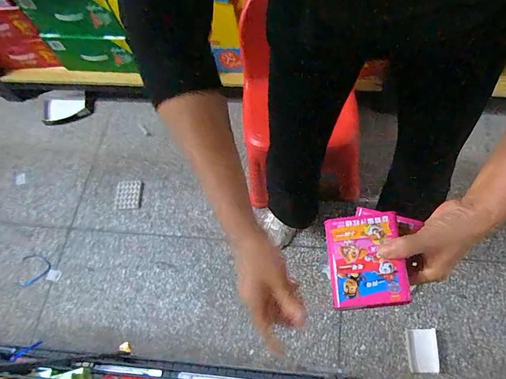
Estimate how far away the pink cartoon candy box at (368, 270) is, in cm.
36.7
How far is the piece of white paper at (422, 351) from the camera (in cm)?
104.2
